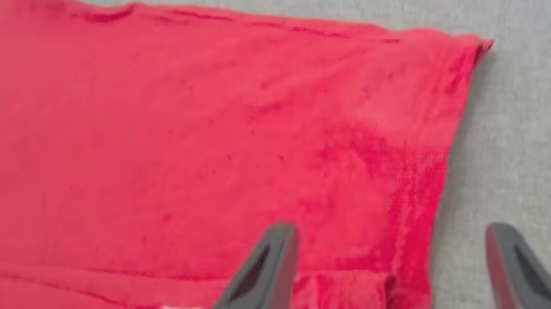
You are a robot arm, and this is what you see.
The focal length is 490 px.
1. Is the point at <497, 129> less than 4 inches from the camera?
no
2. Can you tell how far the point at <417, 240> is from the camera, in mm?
171 millimetres
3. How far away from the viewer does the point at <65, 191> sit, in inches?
9.5 inches
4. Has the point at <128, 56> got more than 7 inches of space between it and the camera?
yes
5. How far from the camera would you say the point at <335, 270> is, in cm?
17.5 centimetres
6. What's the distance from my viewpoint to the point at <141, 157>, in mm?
241 millimetres
